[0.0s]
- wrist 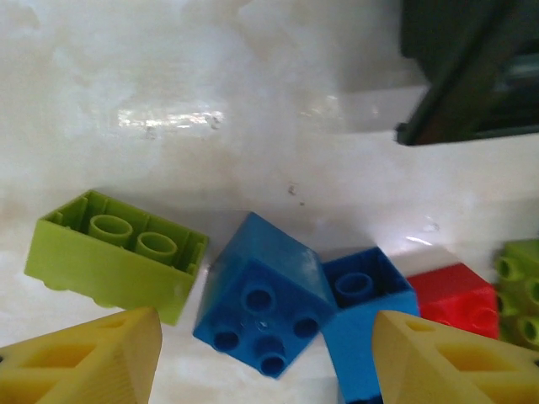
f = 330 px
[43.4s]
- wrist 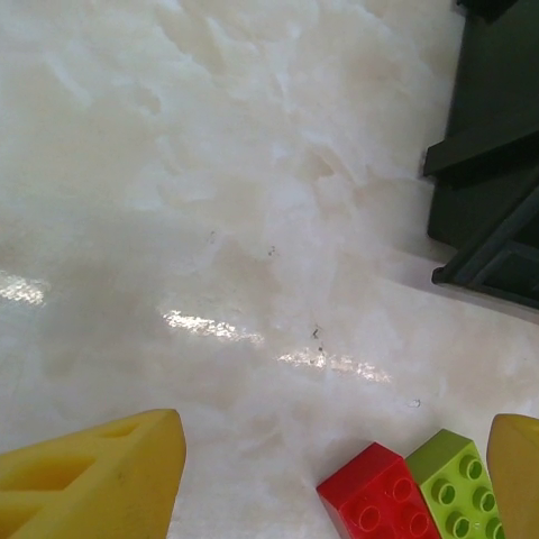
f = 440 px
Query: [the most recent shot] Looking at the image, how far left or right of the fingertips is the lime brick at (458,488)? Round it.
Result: 0.05 m to the right
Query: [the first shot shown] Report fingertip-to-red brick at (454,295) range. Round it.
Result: 0.07 m
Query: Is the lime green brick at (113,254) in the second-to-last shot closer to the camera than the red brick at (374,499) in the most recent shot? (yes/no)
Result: yes
